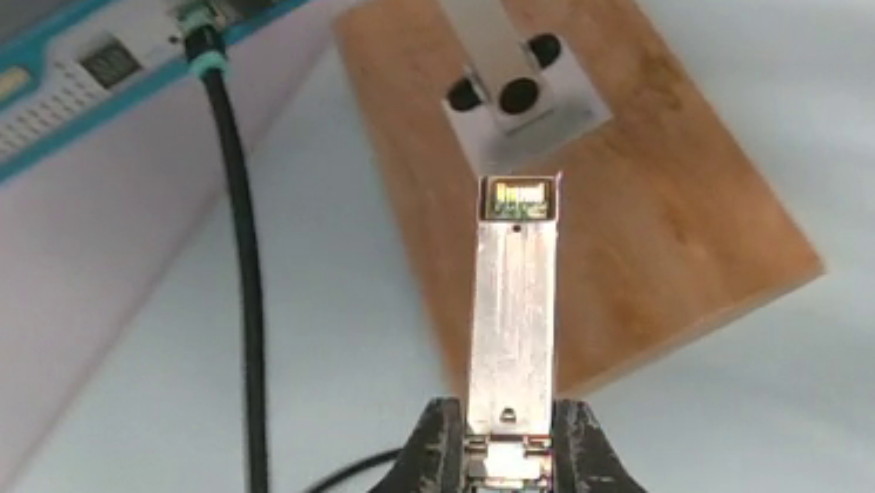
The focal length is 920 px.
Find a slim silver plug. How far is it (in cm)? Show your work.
Pixel: (517, 308)
Opposite edges: (507, 490), (516, 176)
Apparent size = √((516 − 507)² + (490 − 176)²) = 314 px
Actual size ≈ 5.0 cm
Depth = focal length × actual size / apparent size = 920 × 5.0 / 314 = 14.6 cm
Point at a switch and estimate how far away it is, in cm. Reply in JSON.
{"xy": [48, 109], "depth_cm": 32.6}
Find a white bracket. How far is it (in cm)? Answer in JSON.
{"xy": [505, 73], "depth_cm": 55.3}
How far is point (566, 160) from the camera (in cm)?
59.2
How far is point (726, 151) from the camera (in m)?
0.555
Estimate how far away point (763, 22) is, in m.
0.613
